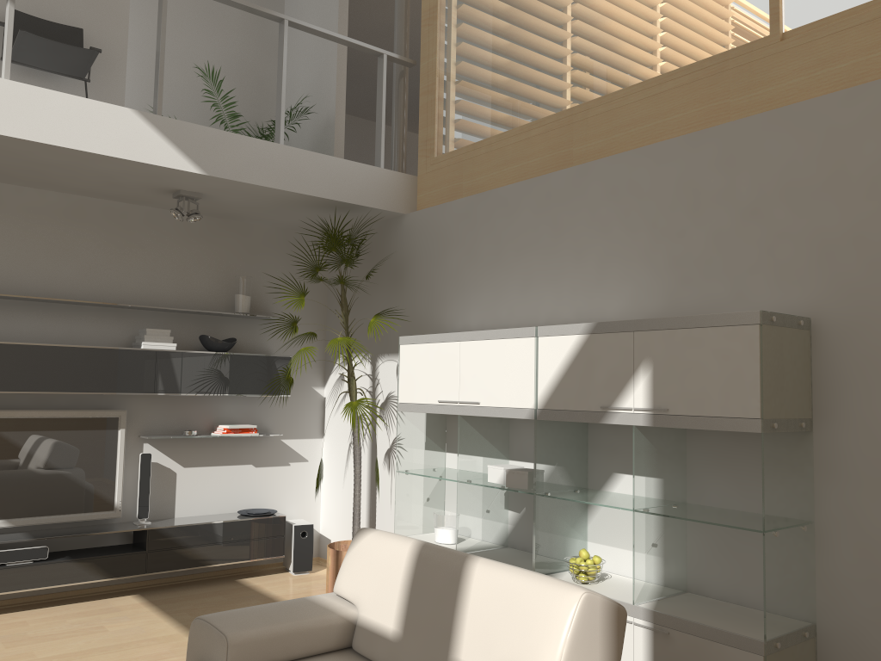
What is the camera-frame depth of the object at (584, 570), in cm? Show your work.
Opposite edges: (568, 570), (602, 570)
Physical size across the view ≈ 16.2 cm
Size in pixels = 602 − 568 = 34 px
Focal length ≈ 760 px
Distance = focal length × physical size ÷ size in pixels = 760 × 16.2 ÷ 34 = 362.1 cm
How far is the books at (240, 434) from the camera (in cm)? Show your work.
Opposite edges: (210, 434), (259, 434)
Physical size across the view ≈ 36.7 cm
Size in pixels = 259 − 210 = 49 px
Distance = focal length × physical size ÷ size in pixels = 760 × 36.7 ÷ 49 = 569.2 cm
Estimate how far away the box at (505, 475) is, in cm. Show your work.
Opposite edges: (487, 475), (528, 478)
Physical size across the view ≈ 23.0 cm
Size in pixels = √((528 − 487)² + (478 − 475)²) = 41 px
Distance = focal length × physical size ÷ size in pixels = 760 × 23.0 ÷ 41 = 426.3 cm
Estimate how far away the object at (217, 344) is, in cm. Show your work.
Opposite edges: (198, 338), (236, 342)
Physical size across the view ≈ 27.9 cm
Size in pixels = √((236 − 198)² + (342 − 338)²) = 38 px
Distance = focal length × physical size ÷ size in pixels = 760 × 27.9 ÷ 38 = 558.0 cm
